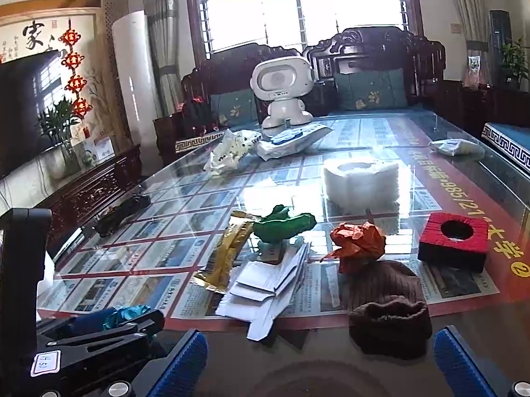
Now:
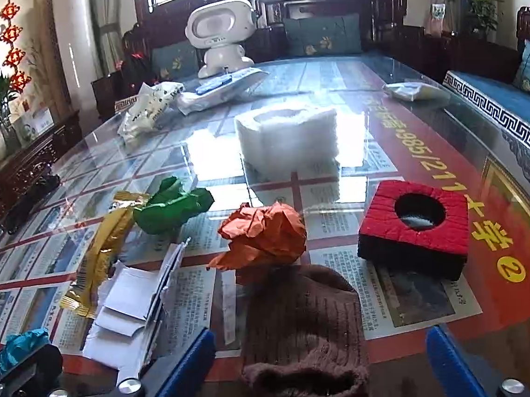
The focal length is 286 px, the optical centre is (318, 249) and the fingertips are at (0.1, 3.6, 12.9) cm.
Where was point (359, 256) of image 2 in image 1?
[418, 258]
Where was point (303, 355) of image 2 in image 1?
[391, 301]
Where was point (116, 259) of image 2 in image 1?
[236, 257]
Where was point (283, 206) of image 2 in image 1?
[372, 224]
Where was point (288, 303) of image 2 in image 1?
[378, 278]
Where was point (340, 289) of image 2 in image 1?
[408, 275]
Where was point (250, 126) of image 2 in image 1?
[338, 173]
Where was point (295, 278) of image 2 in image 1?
[380, 266]
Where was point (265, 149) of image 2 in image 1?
[349, 190]
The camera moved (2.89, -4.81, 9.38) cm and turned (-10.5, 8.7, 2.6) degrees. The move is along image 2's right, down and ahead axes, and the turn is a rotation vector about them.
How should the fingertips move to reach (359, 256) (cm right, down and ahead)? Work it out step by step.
In image 1: (418, 258)
Lens distortion: small
With the camera's turn undone = (418, 258) rotated by (10.5, -8.7, -2.6) degrees = (371, 202)
Parallax in y = 202 − 256 = -54 px
Pixels from centre = 202 − 249 = -47 px
Depth = (focal length × move down − pixels from centre × move ahead) / parallax = (286 × (-4.81) − (-47) × 9.38) / (-54) = (-1375.66 − (-440.86)) / (-54) = -934.8 / (-54) = 17.3 cm
Right of the camera = (x − centre x) × depth / focal length = (359 − 318) × 17.3 / 286 = 2.5 cm
Down from the camera = (y − centre y) × depth / focal length = (256 − 249) × 17.3 / 286 = 0.4 cm
Offset = (right, down, depth) − fingertips = (2.5, 0.4, 17.3) − (0.1, 3.6, 12.9) = (2.4, -3.2, 4.4) cm
Is that point where the fingertips would close? no
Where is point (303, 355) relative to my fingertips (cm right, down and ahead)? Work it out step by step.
In image 1: (391, 301)
Lens distortion: small
With the camera's turn undone = (391, 301) rotated by (10.5, -8.7, -2.6) degrees = (346, 245)
Parallax in y = 245 − 355 = -110 px
Pixels from centre = 245 − 249 = -4 px
Depth = (focal length × move down − pixels from centre × move ahead) / parallax = (286 × (-4.81) − (-4) × 9.38) / (-110) = (-1375.66 − (-37.52)) / (-110) = -1338.14 / (-110) = 12.2 cm
Right of the camera ≈ -0.7 cm
Down from the camera ≈ 4.8 cm
Offset = (right, down, depth) − fingertips = (-0.7, 4.8, 12.2) − (0.1, 3.6, 12.9) = (-0.8, 1.2, -0.7) cm
Is that point where the fingertips would close? yes
